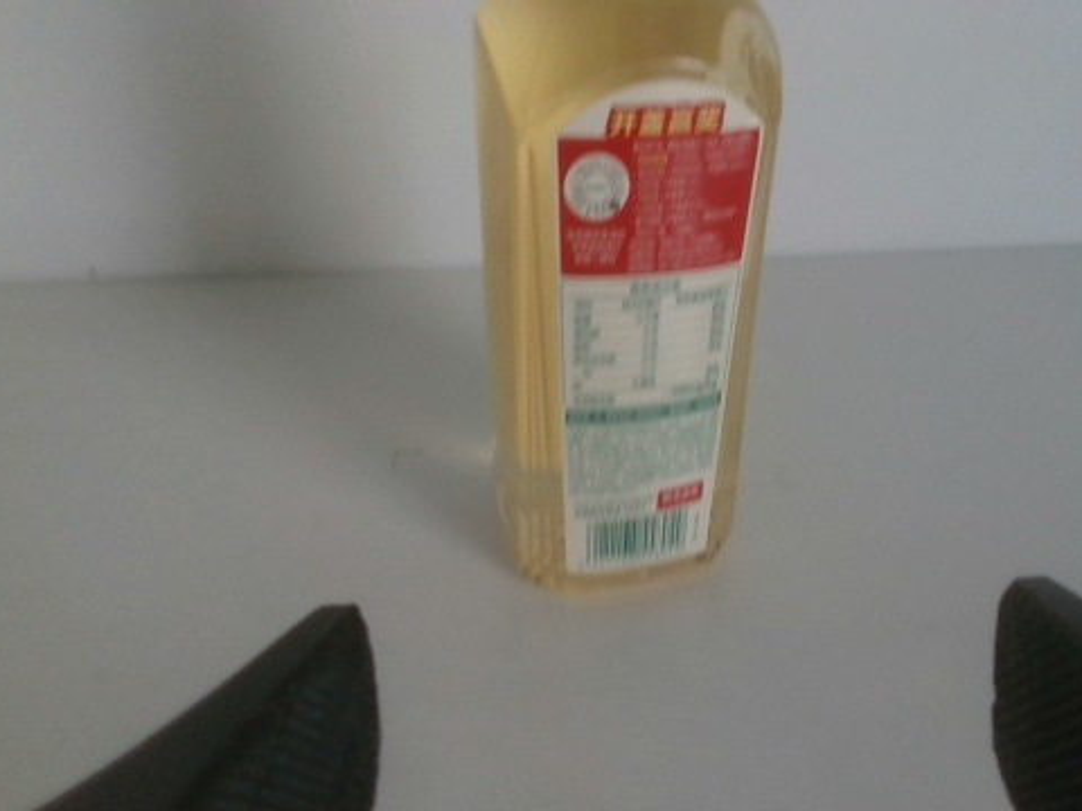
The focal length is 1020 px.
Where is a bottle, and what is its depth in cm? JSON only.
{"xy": [630, 97], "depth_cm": 19.6}
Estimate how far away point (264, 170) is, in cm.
38.3
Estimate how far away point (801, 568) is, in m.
0.281
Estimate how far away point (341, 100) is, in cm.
37.3
